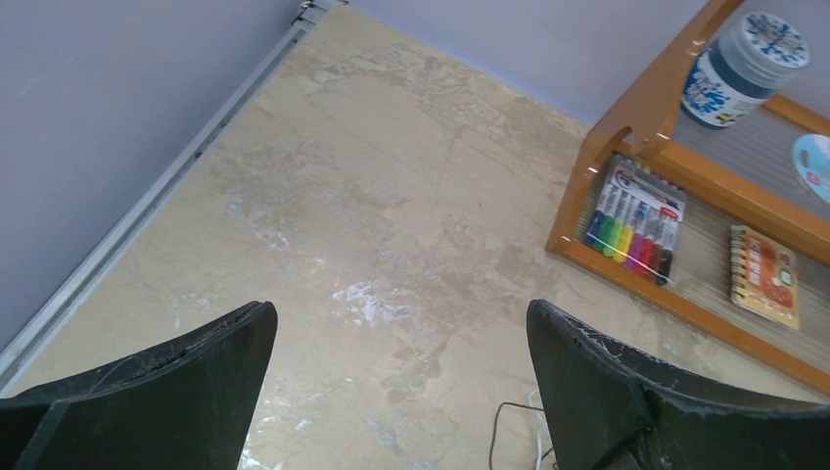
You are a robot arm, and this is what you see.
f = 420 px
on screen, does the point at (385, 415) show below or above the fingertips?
below
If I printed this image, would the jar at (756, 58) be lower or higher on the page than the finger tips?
higher
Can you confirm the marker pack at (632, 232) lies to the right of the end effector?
yes
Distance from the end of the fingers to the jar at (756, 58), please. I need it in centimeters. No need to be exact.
35 cm
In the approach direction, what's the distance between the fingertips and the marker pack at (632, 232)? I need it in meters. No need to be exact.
0.23 m
